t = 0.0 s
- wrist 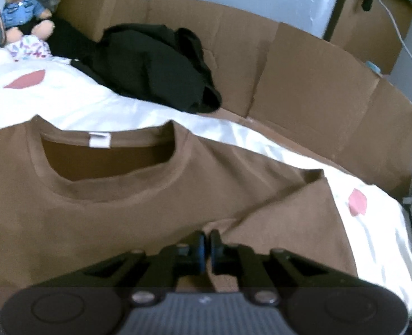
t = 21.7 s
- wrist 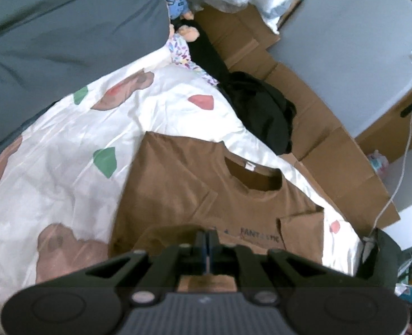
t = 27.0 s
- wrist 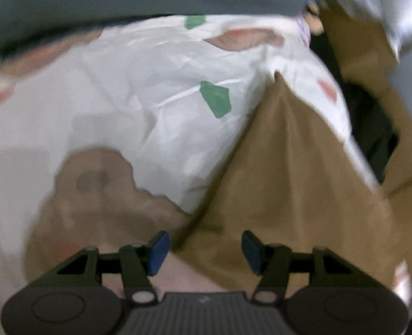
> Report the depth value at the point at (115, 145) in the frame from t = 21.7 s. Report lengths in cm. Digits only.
40.9
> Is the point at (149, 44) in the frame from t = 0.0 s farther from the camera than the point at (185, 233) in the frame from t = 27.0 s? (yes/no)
Yes
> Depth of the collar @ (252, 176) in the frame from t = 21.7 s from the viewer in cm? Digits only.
53.2
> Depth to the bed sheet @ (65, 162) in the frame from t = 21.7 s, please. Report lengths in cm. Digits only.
33.9
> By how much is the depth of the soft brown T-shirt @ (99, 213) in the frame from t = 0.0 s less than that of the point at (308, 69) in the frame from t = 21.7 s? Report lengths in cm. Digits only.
42.7
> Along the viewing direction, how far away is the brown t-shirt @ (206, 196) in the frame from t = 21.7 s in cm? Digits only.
43.2
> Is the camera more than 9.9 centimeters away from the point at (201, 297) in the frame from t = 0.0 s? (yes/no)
No
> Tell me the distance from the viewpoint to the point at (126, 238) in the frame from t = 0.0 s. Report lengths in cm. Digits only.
14.7
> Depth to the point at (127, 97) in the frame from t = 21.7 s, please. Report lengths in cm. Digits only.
44.8
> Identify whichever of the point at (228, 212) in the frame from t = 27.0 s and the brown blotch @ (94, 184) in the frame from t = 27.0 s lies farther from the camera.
point at (228, 212) in the frame from t = 27.0 s
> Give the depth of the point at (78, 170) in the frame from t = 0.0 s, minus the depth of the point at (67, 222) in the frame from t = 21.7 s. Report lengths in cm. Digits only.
-10.6
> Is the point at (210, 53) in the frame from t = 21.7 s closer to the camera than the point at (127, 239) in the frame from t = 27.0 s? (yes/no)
No
